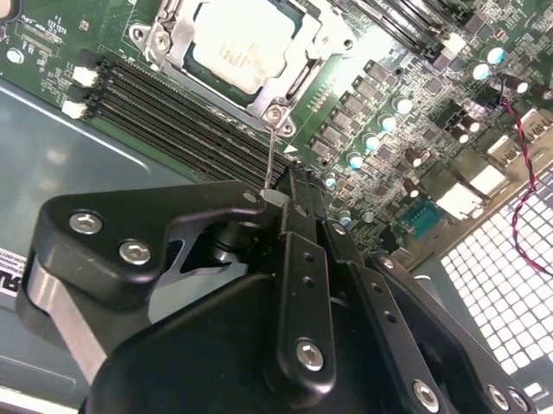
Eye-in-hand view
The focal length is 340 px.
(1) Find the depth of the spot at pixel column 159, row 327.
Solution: 62 millimetres
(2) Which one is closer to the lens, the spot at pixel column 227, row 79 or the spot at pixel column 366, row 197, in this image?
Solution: the spot at pixel column 227, row 79
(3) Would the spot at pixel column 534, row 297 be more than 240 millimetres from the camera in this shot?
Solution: no
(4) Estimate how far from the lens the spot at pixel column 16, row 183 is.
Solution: 224 millimetres
